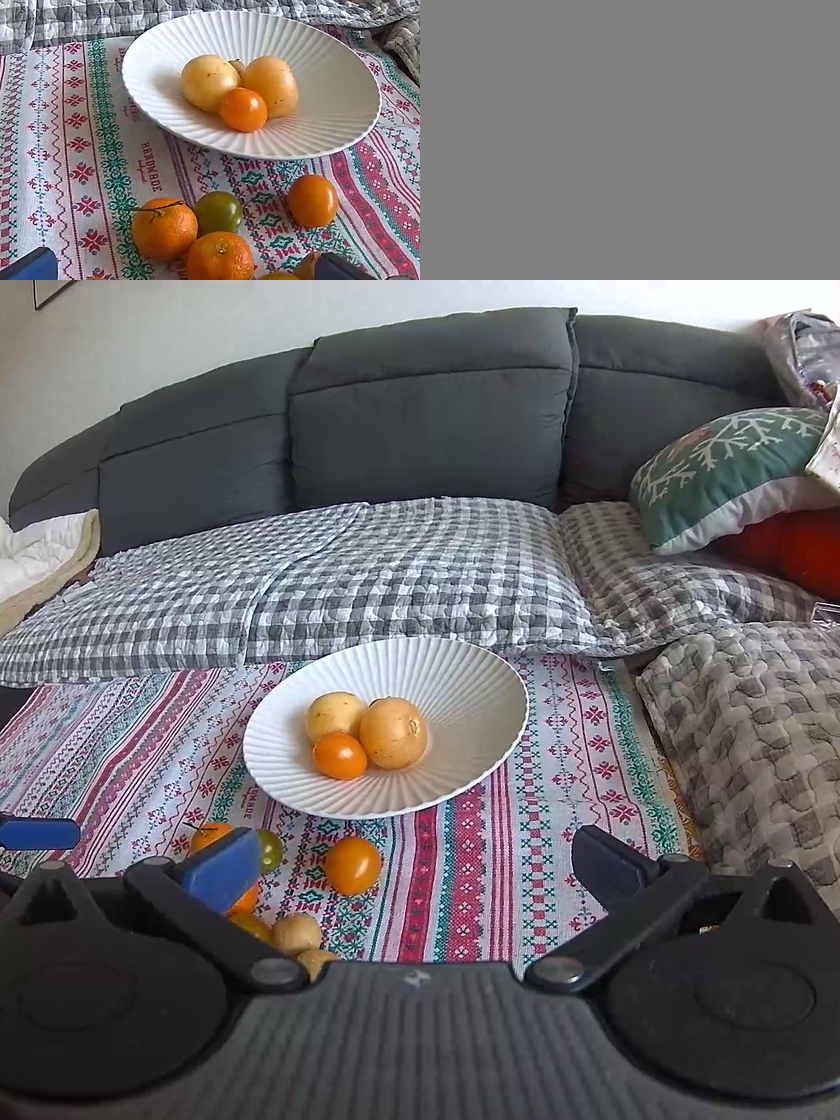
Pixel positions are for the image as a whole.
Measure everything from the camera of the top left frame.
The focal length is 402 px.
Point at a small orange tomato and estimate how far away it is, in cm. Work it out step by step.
Pixel: (242, 109)
Edge pixels: (220, 102), (267, 118)
Apparent size = sqrt((267 - 220)^2 + (118 - 102)^2) = 50 px
True size: about 3.7 cm
Depth = focal length * true size / apparent size = 402 * 3.7 / 50 = 29.7 cm
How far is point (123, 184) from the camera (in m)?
0.275
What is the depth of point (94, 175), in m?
0.280
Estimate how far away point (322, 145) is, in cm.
25.8
